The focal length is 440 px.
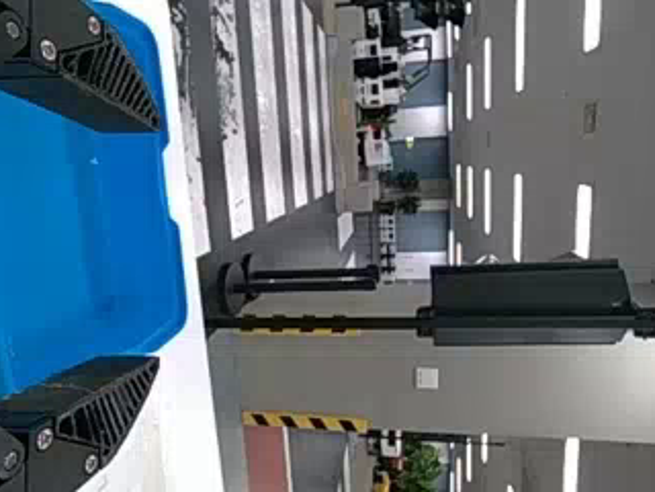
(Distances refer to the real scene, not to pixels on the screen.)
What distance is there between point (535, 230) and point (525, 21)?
280.2cm

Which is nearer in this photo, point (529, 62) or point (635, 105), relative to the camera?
point (635, 105)

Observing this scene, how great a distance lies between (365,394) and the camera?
2.65 meters

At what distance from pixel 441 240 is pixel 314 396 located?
9.11m

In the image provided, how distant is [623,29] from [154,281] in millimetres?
4130

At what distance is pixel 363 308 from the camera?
2.75m

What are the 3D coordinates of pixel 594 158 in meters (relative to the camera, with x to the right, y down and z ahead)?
(2.323, -0.761, 3.896)

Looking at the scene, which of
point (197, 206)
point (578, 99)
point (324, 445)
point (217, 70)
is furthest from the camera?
point (324, 445)

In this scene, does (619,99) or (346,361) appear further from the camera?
(619,99)

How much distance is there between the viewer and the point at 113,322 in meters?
0.46

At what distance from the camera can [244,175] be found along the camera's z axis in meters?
3.01

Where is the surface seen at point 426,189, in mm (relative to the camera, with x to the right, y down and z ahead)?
(2451, -1403, 11084)

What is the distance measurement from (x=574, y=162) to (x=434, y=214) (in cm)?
682.9

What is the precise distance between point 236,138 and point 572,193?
336.4cm

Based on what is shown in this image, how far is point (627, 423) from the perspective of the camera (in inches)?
94.77

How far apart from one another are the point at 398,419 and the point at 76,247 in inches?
99.59

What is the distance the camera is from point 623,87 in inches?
134.52

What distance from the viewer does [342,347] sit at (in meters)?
2.62

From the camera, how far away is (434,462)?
1013.9cm

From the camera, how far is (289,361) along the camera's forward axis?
270.4 cm

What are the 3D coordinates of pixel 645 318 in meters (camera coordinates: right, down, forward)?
(1.120, 0.257, 1.580)

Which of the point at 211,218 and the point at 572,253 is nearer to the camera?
the point at 211,218

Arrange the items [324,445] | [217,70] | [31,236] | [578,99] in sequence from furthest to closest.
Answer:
[324,445] > [578,99] > [217,70] > [31,236]
